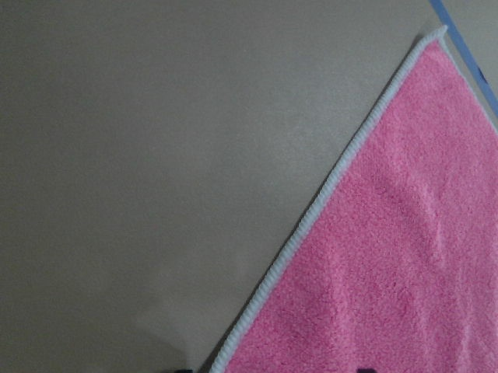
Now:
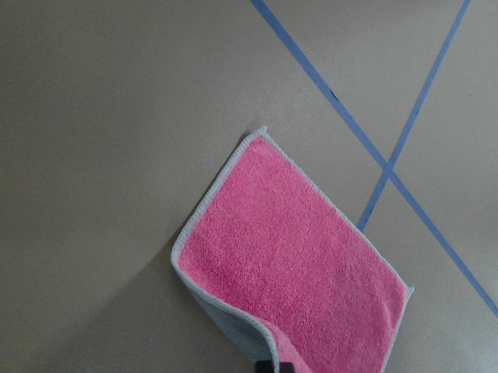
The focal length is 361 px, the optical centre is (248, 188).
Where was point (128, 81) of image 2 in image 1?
[257, 37]
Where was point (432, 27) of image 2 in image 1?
out of view
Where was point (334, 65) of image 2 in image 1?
[484, 37]
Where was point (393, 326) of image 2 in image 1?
out of view
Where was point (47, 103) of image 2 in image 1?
[159, 57]
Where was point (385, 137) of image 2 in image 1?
out of view
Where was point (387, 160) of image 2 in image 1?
out of view
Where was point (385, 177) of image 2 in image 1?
out of view
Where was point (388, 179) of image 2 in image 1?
out of view
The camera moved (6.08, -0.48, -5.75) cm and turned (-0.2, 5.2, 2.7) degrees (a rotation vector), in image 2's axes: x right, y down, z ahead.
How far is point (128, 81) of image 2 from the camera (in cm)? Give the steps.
In image 1: (257, 37)
Lens distortion: small
Without the rotation = (257, 37) rotated by (0.2, -5.2, -2.7) degrees = (217, 36)
Disparity in x = 217 - 128 = 89 px
Pixels from centre = 217 - 248 = -31 px
Depth = (focal length * move right - pixels from centre * move ahead) / disparity = (361 * 6.08 - (-31) * (-5.75)) / 89 = (2194.88 - 178.25) / 89 = 2016.63 / 89 = 22.7 cm
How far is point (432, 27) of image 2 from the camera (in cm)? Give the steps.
In image 1: out of view, so can't triangulate
Depth by eye ≈ 41.4 cm
